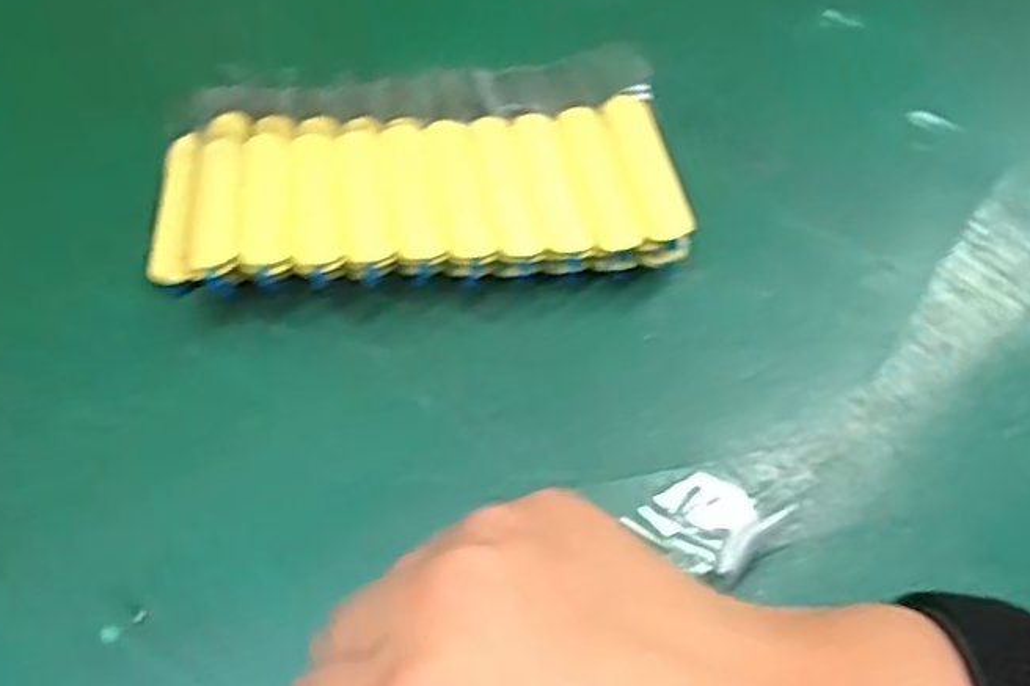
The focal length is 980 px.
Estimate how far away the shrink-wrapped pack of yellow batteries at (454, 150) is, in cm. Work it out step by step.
Opposite edges: (153, 219), (683, 184)
Actual span ~ 17.6 cm
Span in the image = sqrt((683 - 153)**2 + (219 - 184)**2) = 531 px
Distance from the camera = focal length * actual span / span in the image = 980 * 17.6 / 531 = 32.5 cm
